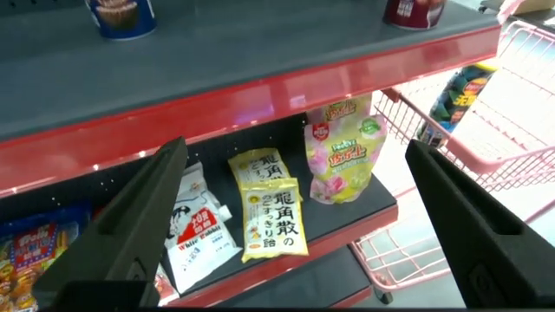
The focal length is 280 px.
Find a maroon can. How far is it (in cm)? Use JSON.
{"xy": [413, 14], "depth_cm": 32.2}
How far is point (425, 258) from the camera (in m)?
1.104
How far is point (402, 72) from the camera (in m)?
0.317
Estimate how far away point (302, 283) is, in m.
0.916
